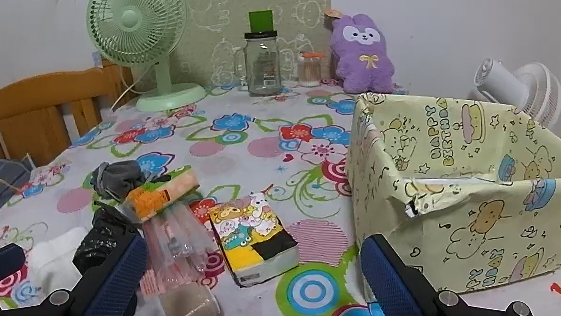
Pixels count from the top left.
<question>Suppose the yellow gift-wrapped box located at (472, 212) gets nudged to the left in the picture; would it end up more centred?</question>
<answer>yes</answer>
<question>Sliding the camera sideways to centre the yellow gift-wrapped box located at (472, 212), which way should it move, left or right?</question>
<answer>right</answer>
